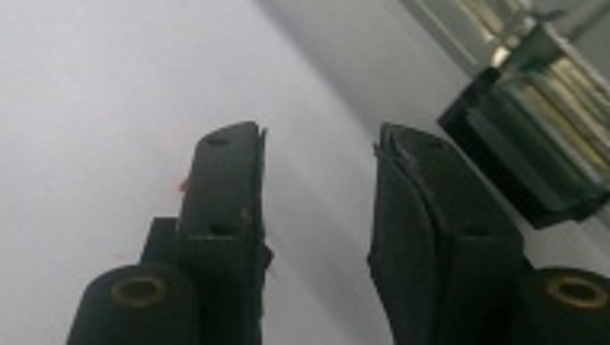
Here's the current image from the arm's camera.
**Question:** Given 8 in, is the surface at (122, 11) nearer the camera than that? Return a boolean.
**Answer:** true

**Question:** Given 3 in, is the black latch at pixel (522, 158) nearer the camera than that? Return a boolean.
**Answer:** false

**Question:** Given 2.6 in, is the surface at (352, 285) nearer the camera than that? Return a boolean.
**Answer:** false

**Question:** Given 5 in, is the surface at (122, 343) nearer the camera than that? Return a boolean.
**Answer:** true

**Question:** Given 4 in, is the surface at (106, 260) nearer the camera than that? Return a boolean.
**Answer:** false

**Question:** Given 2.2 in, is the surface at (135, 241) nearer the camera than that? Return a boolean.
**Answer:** false

